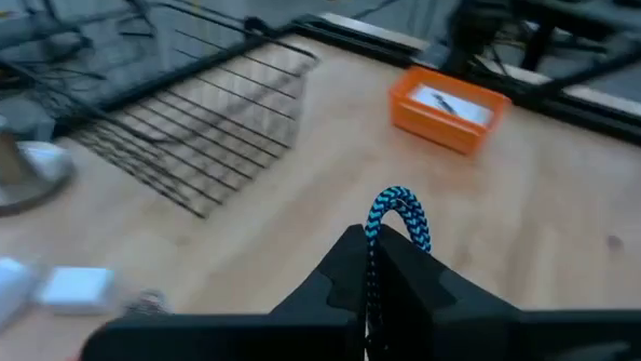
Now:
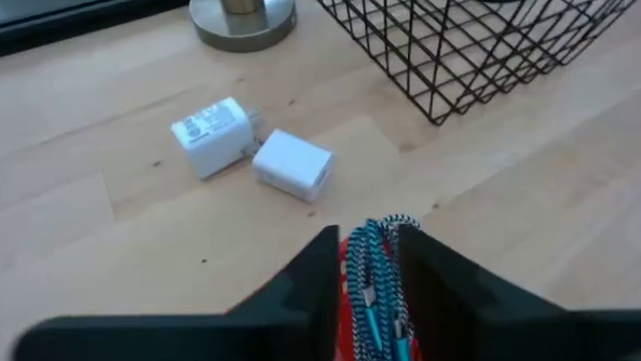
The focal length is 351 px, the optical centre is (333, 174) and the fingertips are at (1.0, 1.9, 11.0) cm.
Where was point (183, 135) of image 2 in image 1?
out of view
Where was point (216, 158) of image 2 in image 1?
out of view
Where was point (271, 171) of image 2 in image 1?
[58, 303]
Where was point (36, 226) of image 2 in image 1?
out of view
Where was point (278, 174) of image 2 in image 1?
[64, 302]
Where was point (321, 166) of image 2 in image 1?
[101, 282]
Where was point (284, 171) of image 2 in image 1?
[68, 298]
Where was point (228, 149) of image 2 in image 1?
[9, 301]
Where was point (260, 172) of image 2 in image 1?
[50, 308]
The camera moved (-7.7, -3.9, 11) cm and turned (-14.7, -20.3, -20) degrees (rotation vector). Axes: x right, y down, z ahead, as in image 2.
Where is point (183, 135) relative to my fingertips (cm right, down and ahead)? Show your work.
In image 1: out of view, so can't triangulate
Depth by eye ≈ 22.1 cm
Right of the camera = (x - centre x) × depth / focal length = (183 - 333) × 22.1 / 351 = -9.4 cm
Down from the camera = (y - centre y) × depth / focal length = (135 - 174) × 22.1 / 351 = -2.5 cm
Offset = (right, down, depth) - fingertips = (-9.4, -2.5, 22.1) - (1.0, 1.9, 11.0) = (-10.4, -4.4, 11.1) cm
Is that point where the fingertips would close? no
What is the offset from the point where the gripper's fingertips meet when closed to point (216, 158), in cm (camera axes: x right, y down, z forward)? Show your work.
In image 1: out of view, so can't triangulate
Depth by eye ≈ 23.9 cm
Right of the camera = (x - centre x) × depth / focal length = (216 - 333) × 23.9 / 351 = -8.0 cm
Down from the camera = (y - centre y) × depth / focal length = (158 - 174) × 23.9 / 351 = -1.1 cm
Offset = (right, down, depth) - fingertips = (-8.0, -1.1, 23.9) - (1.0, 1.9, 11.0) = (-9.0, -3.0, 12.9) cm
Is that point where the fingertips would close? no
